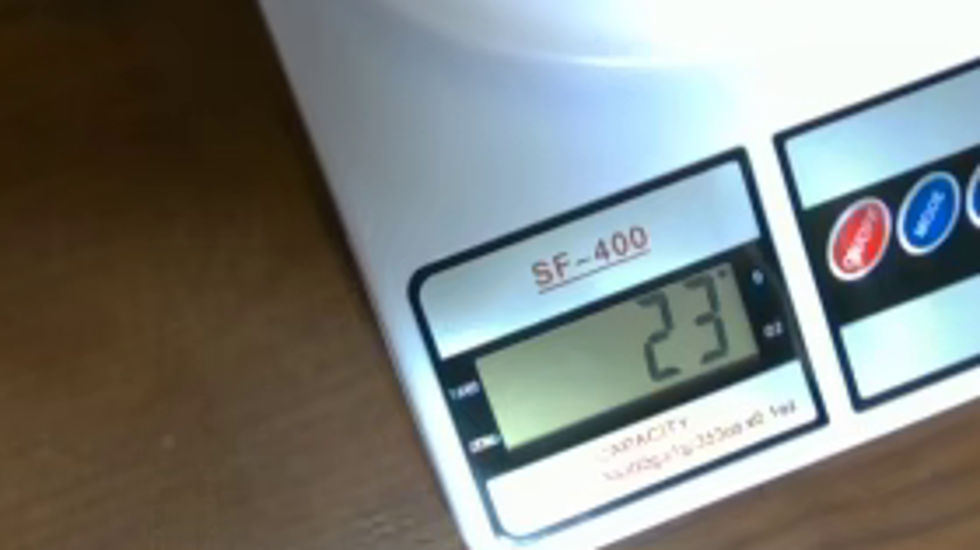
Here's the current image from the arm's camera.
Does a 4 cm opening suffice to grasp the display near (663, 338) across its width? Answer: yep
